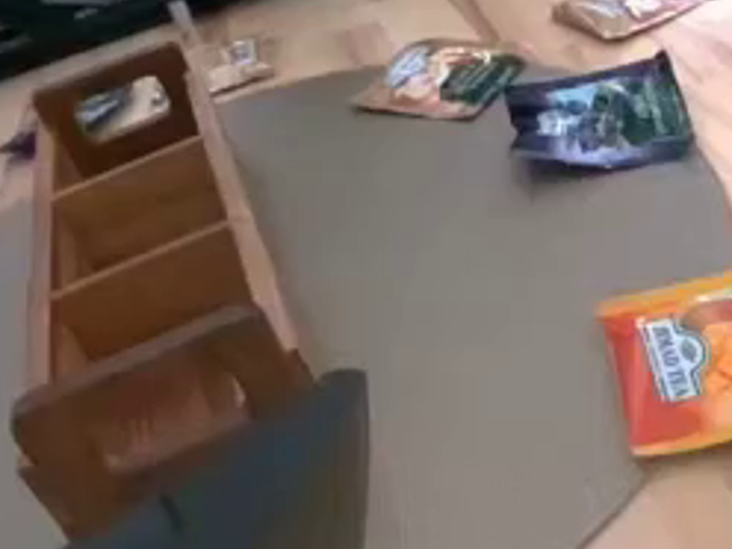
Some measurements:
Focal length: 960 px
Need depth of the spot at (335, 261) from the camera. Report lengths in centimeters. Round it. about 38 centimeters
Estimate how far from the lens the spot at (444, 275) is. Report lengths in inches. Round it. about 14 inches
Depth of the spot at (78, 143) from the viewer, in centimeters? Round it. about 46 centimeters
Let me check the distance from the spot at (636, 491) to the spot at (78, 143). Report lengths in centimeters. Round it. about 31 centimeters
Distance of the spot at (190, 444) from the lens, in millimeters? about 269 millimeters
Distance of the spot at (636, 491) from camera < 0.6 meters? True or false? true
